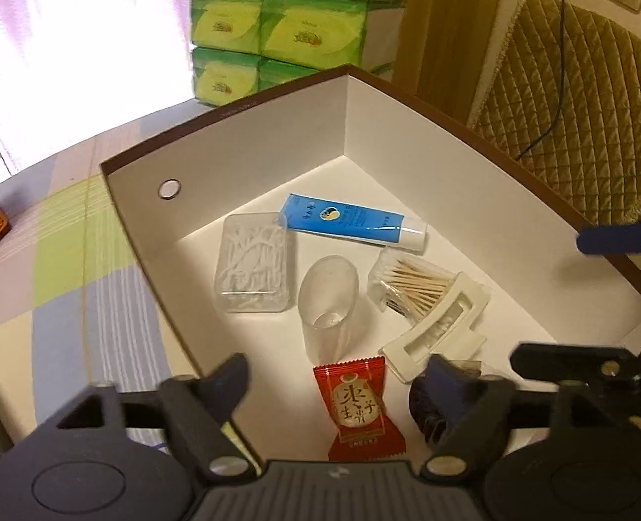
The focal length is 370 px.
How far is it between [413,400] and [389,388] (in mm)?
26

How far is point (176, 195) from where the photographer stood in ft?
0.98

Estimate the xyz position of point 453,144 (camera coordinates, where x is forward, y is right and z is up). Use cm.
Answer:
(27.3, 10.5, 9.3)

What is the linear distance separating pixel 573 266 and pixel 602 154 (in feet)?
1.46

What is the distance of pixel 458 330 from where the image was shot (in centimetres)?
24.4

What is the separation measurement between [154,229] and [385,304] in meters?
0.21

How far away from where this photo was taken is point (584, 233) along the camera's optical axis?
0.18 m

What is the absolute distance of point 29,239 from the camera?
34.2cm

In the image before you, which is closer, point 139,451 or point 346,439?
point 139,451

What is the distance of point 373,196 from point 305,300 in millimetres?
184

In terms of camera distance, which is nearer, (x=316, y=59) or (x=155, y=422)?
(x=155, y=422)

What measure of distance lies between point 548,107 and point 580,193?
17.4 centimetres

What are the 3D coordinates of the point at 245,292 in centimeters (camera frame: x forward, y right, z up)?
(28.2, -5.8, -2.4)

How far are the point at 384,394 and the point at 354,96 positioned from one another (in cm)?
27.1

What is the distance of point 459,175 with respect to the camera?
0.29 meters

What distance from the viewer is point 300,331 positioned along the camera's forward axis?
28.6cm

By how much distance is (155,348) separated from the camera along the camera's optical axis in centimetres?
27.7

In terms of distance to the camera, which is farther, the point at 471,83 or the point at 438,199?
the point at 471,83

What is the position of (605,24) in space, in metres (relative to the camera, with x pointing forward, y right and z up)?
(0.386, 0.472, 0.407)

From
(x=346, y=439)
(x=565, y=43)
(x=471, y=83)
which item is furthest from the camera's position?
(x=471, y=83)

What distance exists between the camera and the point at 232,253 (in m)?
0.30

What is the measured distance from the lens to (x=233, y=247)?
0.30 m

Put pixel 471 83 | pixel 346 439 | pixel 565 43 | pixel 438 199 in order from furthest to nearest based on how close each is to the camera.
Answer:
pixel 471 83
pixel 565 43
pixel 438 199
pixel 346 439
